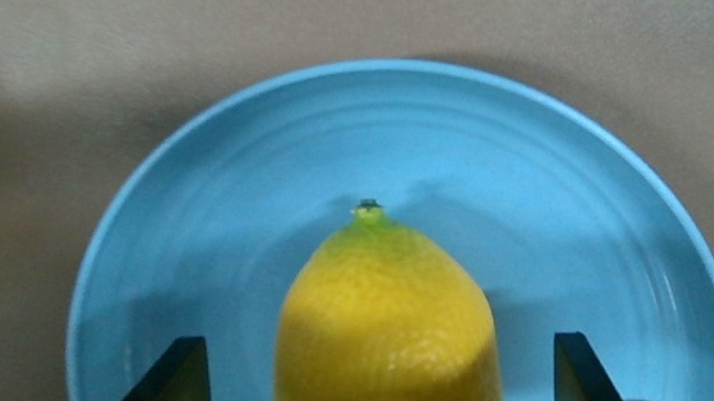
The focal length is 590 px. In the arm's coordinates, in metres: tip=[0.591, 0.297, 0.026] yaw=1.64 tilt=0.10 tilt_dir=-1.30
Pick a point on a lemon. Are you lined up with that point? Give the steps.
Lemon: pixel (388, 354)
Going straight down, the gripper lands at: (382, 342)
Error right in the image ≈ 0.006 m
Error up in the image ≈ 0.013 m, after correcting for the viewing angle (in raw pixels, the point is below the landing spot)
Image right, in the arm's axes = (cos(yaw), sin(yaw)) = (cos(1.64), sin(1.64)) = (-0.069, 0.998)
Image up, in the arm's axes = (-sin(yaw), cos(yaw)) = (-0.998, -0.069)
Move = error right · image right + error up · image up = 0.006 · (-0.069, 0.998) + 0.013 · (-0.998, -0.069) = (-0.013, 0.005) m
New position = tip + move = (0.591, 0.297) + (-0.013, 0.005) = (0.578, 0.302) m
Distance to move = √((-0.013)² + 0.005²) = 0.014 m
Lined up (within 0.02 m)? 0.014 < 0.02, so yes
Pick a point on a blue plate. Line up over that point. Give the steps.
Blue plate: pixel (585, 217)
Going straight down, the gripper lands at: (382, 342)
Error right in the image ≈ 0.057 m
Error up in the image ≈ 0.032 m
Image right, in the arm's axes = (cos(yaw), sin(yaw)) = (cos(1.64), sin(1.64)) = (-0.069, 0.998)
Image up, in the arm's axes = (-sin(yaw), cos(yaw)) = (-0.998, -0.069)
Move = error right · image right + error up · image up = 0.057 · (-0.069, 0.998) + 0.032 · (-0.998, -0.069) = (-0.036, 0.055) m
New position = tip + move = (0.591, 0.297) + (-0.036, 0.055) = (0.555, 0.352) m
Distance to move = √((-0.036)² + 0.055²) = 0.066 m
Lined up already (within 0.02 m)? 0.066 ≥ 0.02, so no
